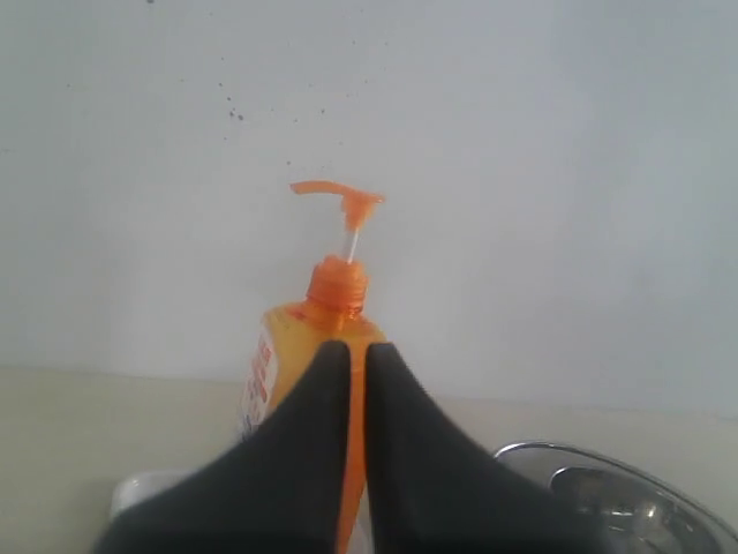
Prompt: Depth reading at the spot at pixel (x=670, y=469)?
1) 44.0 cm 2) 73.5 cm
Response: 2)

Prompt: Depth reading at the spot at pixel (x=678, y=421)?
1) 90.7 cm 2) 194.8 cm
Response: 1)

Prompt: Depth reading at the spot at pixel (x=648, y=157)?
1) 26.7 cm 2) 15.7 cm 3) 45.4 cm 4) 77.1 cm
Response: 4)

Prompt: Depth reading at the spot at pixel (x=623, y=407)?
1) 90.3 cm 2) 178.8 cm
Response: 1)

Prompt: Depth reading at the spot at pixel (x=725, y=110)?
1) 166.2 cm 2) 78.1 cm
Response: 2)

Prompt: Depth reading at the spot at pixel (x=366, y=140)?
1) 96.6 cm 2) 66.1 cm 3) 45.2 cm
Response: 2)

